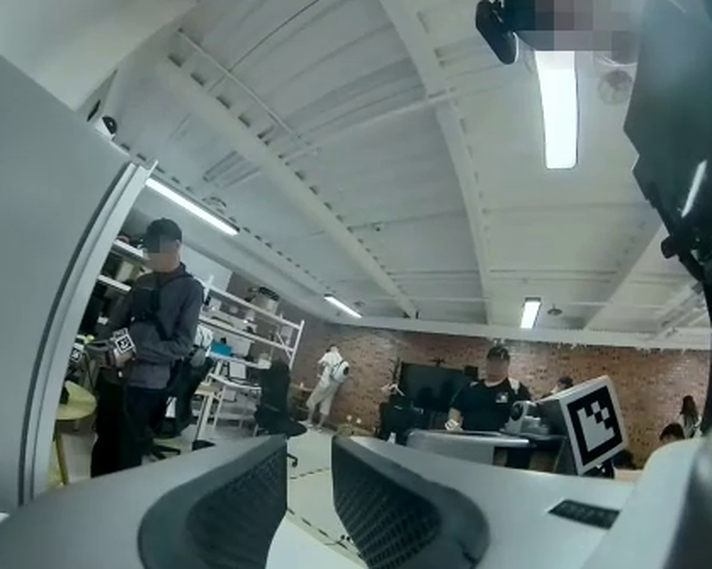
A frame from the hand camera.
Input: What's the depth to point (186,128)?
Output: About 1.99 m
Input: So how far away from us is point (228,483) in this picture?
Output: About 0.07 m
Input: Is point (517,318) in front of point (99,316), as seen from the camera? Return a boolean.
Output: False
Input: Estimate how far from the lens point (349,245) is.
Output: About 3.38 m
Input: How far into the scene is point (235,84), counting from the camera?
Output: About 1.57 m
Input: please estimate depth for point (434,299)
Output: About 4.77 m
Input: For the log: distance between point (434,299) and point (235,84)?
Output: About 4.36 m
